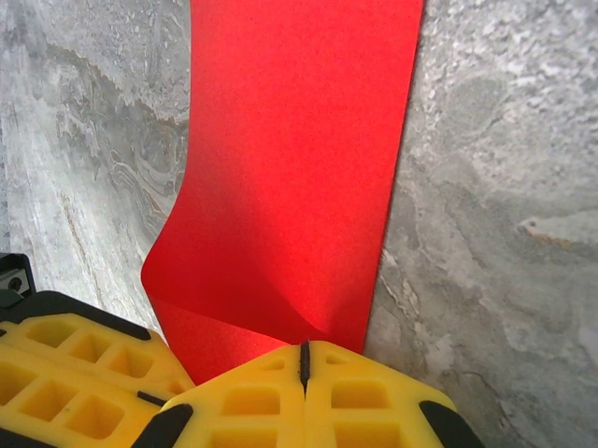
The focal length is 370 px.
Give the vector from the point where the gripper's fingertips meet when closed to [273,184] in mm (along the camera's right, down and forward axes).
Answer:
(-9, -47, 13)

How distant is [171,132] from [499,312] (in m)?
0.139

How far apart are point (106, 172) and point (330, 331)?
7.19 inches

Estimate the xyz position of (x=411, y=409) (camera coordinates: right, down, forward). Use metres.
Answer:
(0.019, 0.031, 0.061)

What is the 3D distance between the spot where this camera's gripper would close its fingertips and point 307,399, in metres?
0.029

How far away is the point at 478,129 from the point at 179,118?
118mm

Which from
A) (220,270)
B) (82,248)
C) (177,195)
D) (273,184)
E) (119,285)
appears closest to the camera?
(273,184)

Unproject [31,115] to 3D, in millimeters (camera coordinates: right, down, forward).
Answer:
(-265, -108, 355)

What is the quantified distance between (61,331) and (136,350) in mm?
23

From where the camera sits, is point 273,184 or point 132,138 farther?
point 132,138

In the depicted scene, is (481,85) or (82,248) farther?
(82,248)

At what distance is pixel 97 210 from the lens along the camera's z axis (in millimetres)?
236

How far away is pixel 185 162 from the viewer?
0.490 ft

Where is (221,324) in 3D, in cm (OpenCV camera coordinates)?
(-2.8, 3.6, 13.2)

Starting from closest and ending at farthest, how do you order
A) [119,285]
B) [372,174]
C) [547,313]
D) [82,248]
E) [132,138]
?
[547,313], [372,174], [132,138], [119,285], [82,248]

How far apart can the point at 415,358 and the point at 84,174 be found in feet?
0.816

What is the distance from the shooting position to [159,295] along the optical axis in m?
0.160

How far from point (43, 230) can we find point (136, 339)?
329 mm

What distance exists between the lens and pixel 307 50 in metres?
0.093

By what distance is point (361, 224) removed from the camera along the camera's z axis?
89 mm

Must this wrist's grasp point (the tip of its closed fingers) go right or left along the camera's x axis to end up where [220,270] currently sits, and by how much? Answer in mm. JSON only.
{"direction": "left", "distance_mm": 30}

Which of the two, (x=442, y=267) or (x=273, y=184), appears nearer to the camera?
(x=442, y=267)

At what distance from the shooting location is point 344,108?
88mm

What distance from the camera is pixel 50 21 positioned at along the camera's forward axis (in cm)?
27.1

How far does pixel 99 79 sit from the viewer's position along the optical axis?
0.693 feet

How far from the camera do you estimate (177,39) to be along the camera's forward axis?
14.4 centimetres

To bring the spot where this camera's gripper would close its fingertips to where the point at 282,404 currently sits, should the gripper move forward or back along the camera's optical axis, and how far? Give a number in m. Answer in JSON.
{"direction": "back", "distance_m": 0.029}
